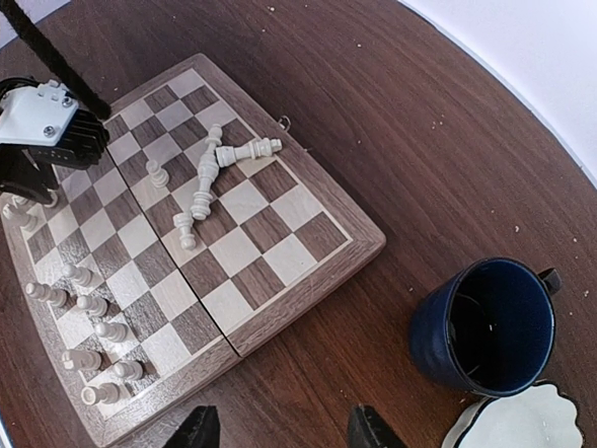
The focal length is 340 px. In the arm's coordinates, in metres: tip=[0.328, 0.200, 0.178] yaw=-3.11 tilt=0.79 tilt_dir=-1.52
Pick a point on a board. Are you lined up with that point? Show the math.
Board: at (285, 235)
Going straight down, the gripper lands at: (289, 392)
Error right in the image ≈ 0.001 m
Error up in the image ≈ 0.118 m
Image right, in the arm's axes = (cos(yaw), sin(yaw)) = (cos(-3.11), sin(-3.11)) = (-1.000, -0.032)
Image up, in the arm's axes = (-sin(yaw), cos(yaw)) = (0.032, -1.000)
Move = error right · image right + error up · image up = 0.001 · (-1.000, -0.032) + 0.118 · (0.032, -1.000) = (0.003, -0.118) m
Target = tip + move = (0.328, 0.200) + (0.003, -0.118) = (0.331, 0.082) m
Distance to move = √(0.003² + (-0.118)²) = 0.118 m
Lined up (within 0.02 m)? 0.118 ≥ 0.02, so no
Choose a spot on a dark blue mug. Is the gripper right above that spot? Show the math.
Dark blue mug: at (482, 328)
Going straight down, the gripper lands at: (289, 392)
Error right in the image ≈ 0.163 m
Error up in the image ≈ 0.036 m
Image right, in the arm's axes = (cos(yaw), sin(yaw)) = (cos(-3.11), sin(-3.11)) = (-1.000, -0.032)
Image up, in the arm's axes = (-sin(yaw), cos(yaw)) = (0.032, -1.000)
Move = error right · image right + error up · image up = 0.163 · (-1.000, -0.032) + 0.036 · (0.032, -1.000) = (-0.162, -0.041) m
Target = tip + move = (0.328, 0.200) + (-0.162, -0.041) = (0.166, 0.159) m
Distance to move = √((-0.162)² + (-0.041)²) = 0.167 m
Lined up (within 0.02 m)? 0.167 ≥ 0.02, so no
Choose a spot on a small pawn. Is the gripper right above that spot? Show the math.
Small pawn: at (106, 394)
Going straight down, the gripper lands at: (289, 392)
Error right in the image ≈ -0.133 m
Error up in the image ≈ -0.008 m
Image right, in the arm's axes = (cos(yaw), sin(yaw)) = (cos(-3.11), sin(-3.11)) = (-1.000, -0.032)
Image up, in the arm's axes = (-sin(yaw), cos(yaw)) = (0.032, -1.000)
Move = error right · image right + error up · image up = -0.133 · (-1.000, -0.032) + (-0.008) · (0.032, -1.000) = (0.133, 0.012) m
Target = tip + move = (0.328, 0.200) + (0.133, 0.012) = (0.461, 0.212) m
Distance to move = √(0.133² + 0.012²) = 0.134 m
Lined up (within 0.02 m)? 0.134 ≥ 0.02, so no
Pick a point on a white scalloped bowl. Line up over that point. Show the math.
White scalloped bowl: at (521, 440)
Going straight down, the gripper lands at: (289, 392)
Error right in the image ≈ 0.198 m
Error up in the image ≈ -0.068 m
Image right, in the arm's axes = (cos(yaw), sin(yaw)) = (cos(-3.11), sin(-3.11)) = (-1.000, -0.032)
Image up, in the arm's axes = (-sin(yaw), cos(yaw)) = (0.032, -1.000)
Move = error right · image right + error up · image up = 0.198 · (-1.000, -0.032) + (-0.068) · (0.032, -1.000) = (-0.200, 0.062) m
Target = tip + move = (0.328, 0.200) + (-0.200, 0.062) = (0.128, 0.262) m
Distance to move = √((-0.200)² + 0.062²) = 0.209 m
Already lined up (within 0.02 m)? 0.209 ≥ 0.02, so no
